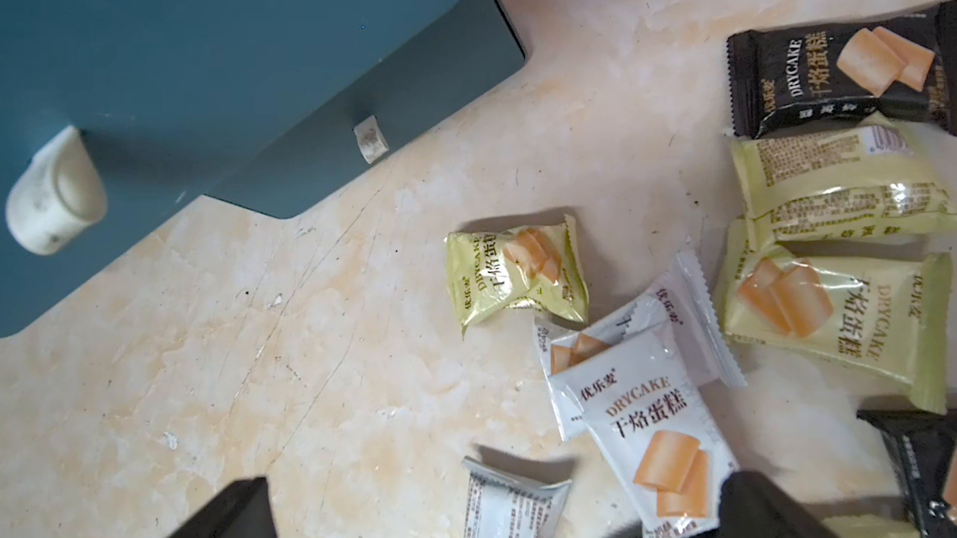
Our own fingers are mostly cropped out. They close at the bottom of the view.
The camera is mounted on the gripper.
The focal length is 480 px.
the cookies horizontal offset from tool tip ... Right 7 centimeters
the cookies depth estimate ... 19 centimeters
